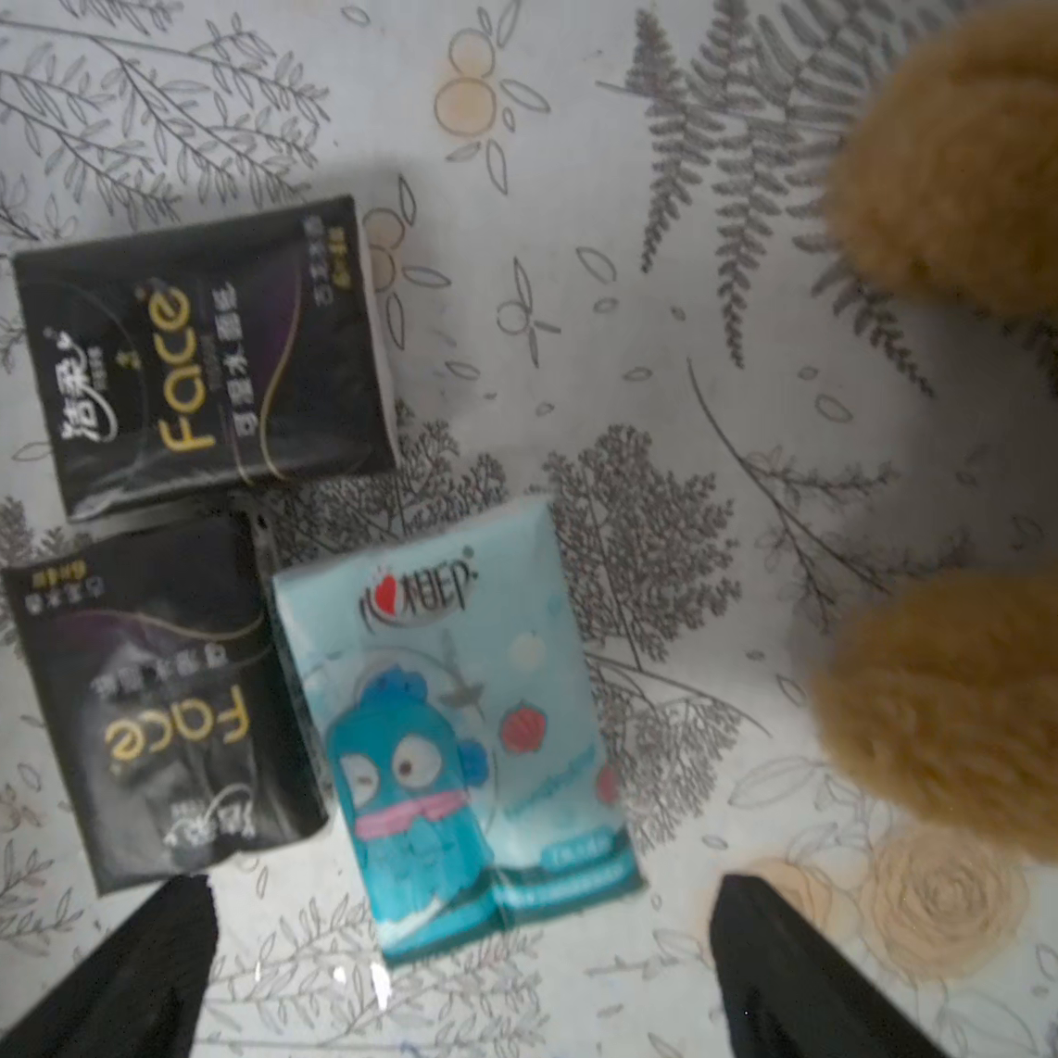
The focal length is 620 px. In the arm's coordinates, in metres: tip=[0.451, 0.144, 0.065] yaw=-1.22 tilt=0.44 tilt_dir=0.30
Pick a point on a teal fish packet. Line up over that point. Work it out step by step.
Teal fish packet: at (431, 630)
Going straight down, the gripper lands at: (463, 839)
Error right in the picture ≈ -0.007 m
Error up in the picture ≈ 0.038 m
Picture right, in the arm's axes = (cos(yaw), sin(yaw)) = (cos(-1.22), sin(-1.22)) = (0.344, -0.939)
Picture up, in the arm's axes = (-sin(yaw), cos(yaw)) = (0.939, 0.344)
Move = error right × picture right + error up × picture up = -0.007 × (0.344, -0.939) + 0.038 × (0.939, 0.344) = (0.033, 0.020) m
Goal = tip + move = (0.451, 0.144) + (0.033, 0.020) = (0.484, 0.164) m
Length of the move = √(0.033² + 0.020²) = 0.039 m
Lined up before moving (within 0.02 m)? 0.039 ≥ 0.02, so no
